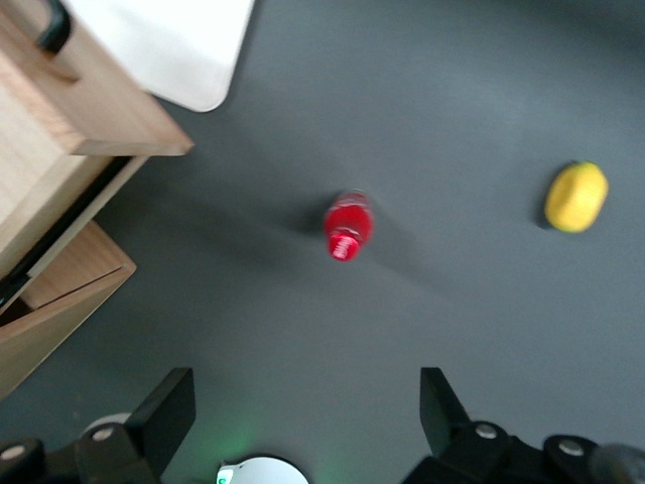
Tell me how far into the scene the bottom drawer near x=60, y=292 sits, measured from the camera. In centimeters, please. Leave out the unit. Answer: 46.0
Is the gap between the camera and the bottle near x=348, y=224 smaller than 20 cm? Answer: no
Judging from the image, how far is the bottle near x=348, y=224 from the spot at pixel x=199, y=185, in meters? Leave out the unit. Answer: 0.272
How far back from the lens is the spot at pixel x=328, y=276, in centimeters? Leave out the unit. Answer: 56.5
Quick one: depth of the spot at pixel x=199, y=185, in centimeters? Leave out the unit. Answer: 55.0
